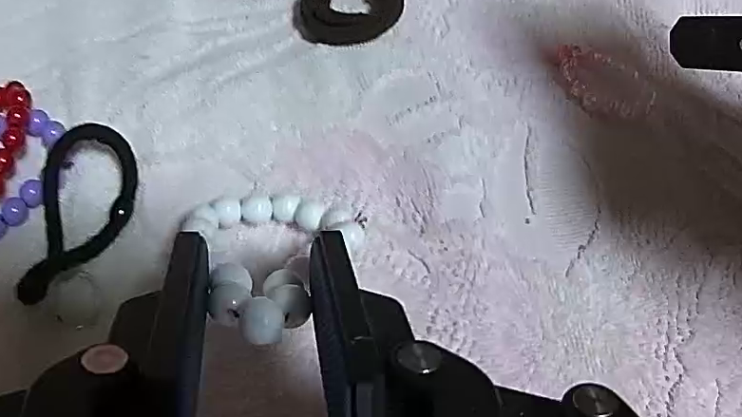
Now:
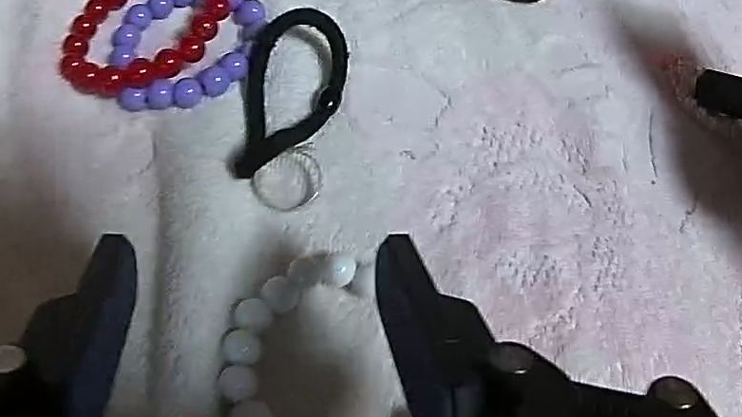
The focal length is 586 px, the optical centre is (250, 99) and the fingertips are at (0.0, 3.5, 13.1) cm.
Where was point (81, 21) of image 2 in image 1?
out of view
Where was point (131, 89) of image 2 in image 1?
out of view
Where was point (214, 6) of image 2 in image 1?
[8, 139]
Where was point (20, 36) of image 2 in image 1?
out of view
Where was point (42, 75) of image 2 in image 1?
out of view
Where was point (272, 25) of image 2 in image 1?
[54, 148]
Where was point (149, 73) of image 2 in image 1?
out of view
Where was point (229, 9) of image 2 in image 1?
[28, 137]
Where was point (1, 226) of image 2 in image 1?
out of view
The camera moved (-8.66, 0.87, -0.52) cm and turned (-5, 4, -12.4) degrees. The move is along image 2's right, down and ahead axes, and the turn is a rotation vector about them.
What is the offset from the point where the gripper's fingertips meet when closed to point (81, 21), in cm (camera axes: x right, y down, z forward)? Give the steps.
Match in image 1: out of view, so can't triangulate
Estimated depth ≈ 20.3 cm
Right of the camera ≈ -6.1 cm
Down from the camera ≈ -2.8 cm
Offset = (right, down, depth) - fingertips = (-6.1, -2.8, 20.3) - (0.0, 3.5, 13.1) = (-6.1, -6.3, 7.2) cm
Between the fingers? no
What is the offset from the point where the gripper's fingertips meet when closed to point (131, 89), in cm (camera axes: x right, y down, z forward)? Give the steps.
Match in image 1: out of view, so can't triangulate
Estimated depth ≈ 18.7 cm
Right of the camera = (x - centre x) · depth / focal length = (131 - 250) · 18.7 / 586 = -3.8 cm
Down from the camera = (y - centre y) · depth / focal length = (89 - 99) · 18.7 / 586 = -0.3 cm
Offset = (right, down, depth) - fingertips = (-3.8, -0.3, 18.7) - (0.0, 3.5, 13.1) = (-3.8, -3.8, 5.6) cm
Between the fingers? no
